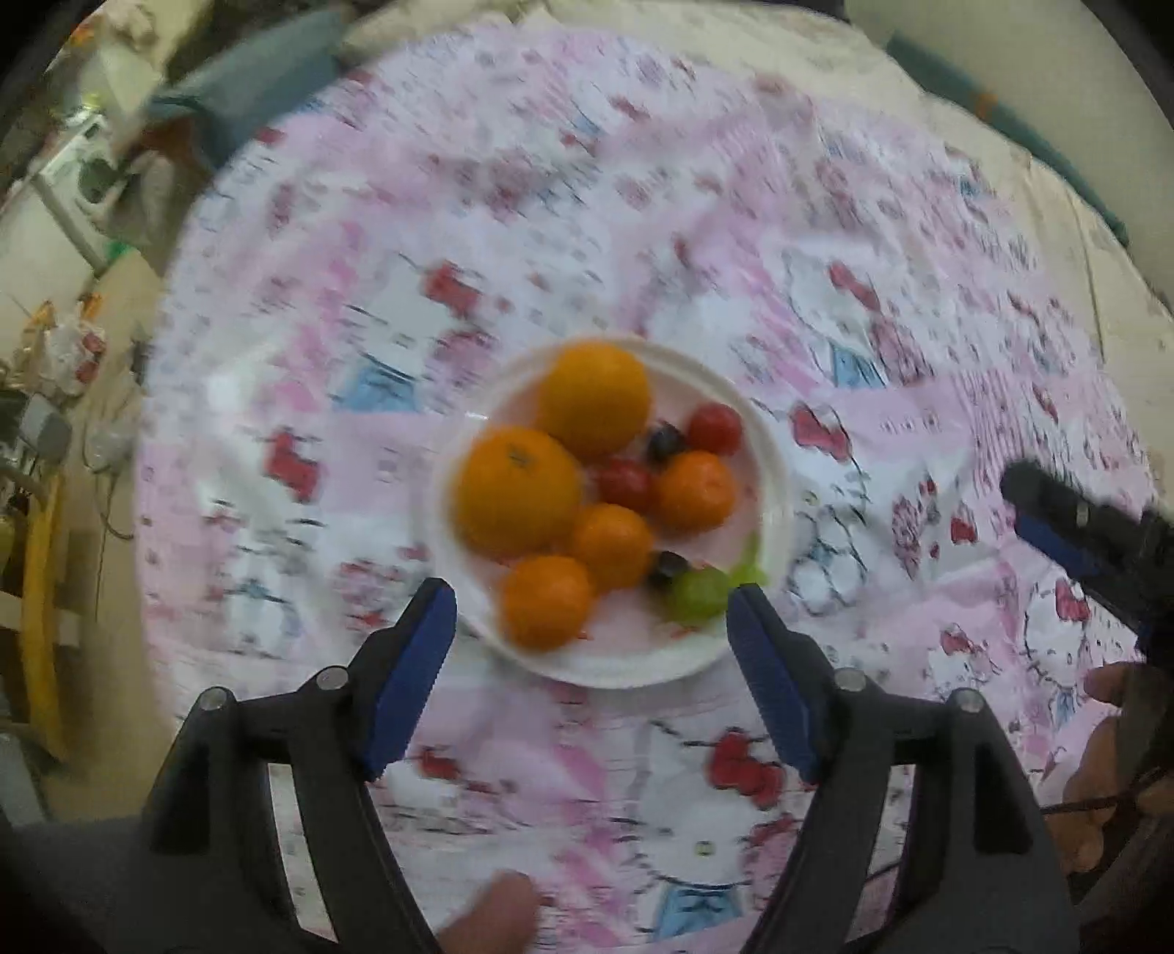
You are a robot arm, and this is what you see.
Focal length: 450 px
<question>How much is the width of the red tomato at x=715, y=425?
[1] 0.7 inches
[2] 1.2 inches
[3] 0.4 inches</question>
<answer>2</answer>
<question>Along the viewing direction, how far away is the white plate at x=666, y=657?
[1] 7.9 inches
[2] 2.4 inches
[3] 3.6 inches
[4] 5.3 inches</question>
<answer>1</answer>
